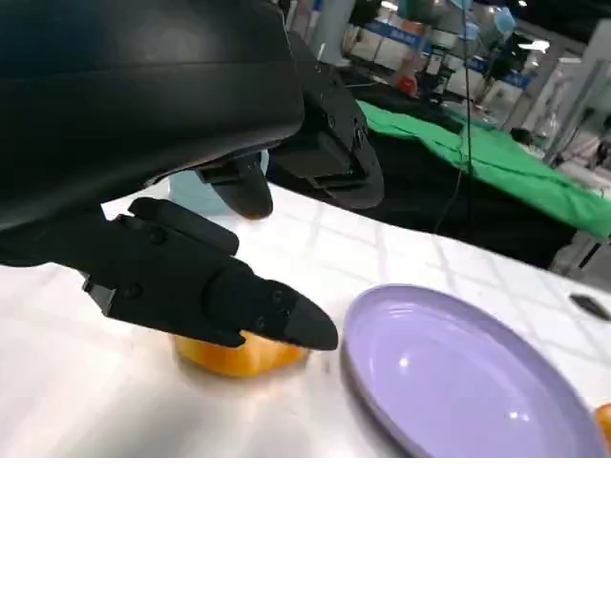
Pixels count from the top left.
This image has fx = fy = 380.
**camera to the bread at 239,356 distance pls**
The depth at the bread at 239,356 is 237 mm.

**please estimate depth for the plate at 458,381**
Relative to the camera, the plate at 458,381 sits at a depth of 308 mm.

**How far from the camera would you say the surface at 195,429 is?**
In this image, the depth of the surface at 195,429 is roughly 207 mm.

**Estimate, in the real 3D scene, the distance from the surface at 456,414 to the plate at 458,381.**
The Euclidean distance from the surface at 456,414 to the plate at 458,381 measures 37 mm.

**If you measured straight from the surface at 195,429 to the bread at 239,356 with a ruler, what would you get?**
Going straight from the surface at 195,429 to the bread at 239,356 covers 47 mm.

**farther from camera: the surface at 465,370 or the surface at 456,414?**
Out of the surface at 465,370 and the surface at 456,414, the one further from the camera is the surface at 465,370.

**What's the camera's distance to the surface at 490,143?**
From the lens, the surface at 490,143 is about 1060 mm away.

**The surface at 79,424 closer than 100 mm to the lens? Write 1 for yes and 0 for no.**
0

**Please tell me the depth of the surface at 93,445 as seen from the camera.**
From the lens, the surface at 93,445 is about 185 mm away.

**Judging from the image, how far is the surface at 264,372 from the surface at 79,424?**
The direct distance between the surface at 264,372 and the surface at 79,424 works out to 109 mm.

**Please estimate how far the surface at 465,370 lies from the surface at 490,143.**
In the real scene, the surface at 465,370 and the surface at 490,143 are separated by 908 mm, point to point.

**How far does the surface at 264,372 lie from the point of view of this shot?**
The distance between the lens and the surface at 264,372 is 256 mm.

